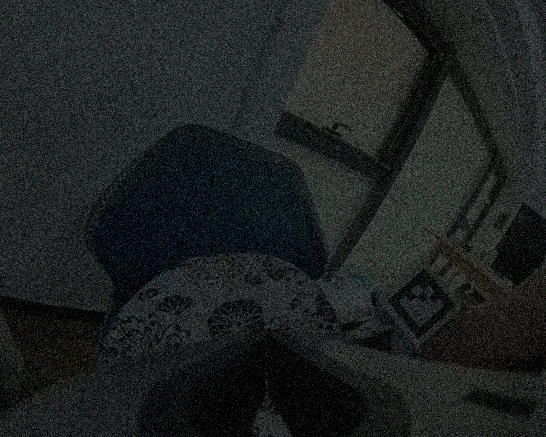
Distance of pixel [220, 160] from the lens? approximately 38.8 cm
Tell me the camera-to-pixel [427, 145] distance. approximately 130.8 cm
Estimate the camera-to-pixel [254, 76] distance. approximately 48.4 cm
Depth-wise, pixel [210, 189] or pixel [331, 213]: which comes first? pixel [210, 189]
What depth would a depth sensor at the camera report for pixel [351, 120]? approximately 105.0 cm
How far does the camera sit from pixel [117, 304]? approximately 39.3 cm
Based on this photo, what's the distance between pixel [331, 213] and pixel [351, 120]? approximately 52.5 cm
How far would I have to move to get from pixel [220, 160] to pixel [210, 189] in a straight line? approximately 5.7 cm
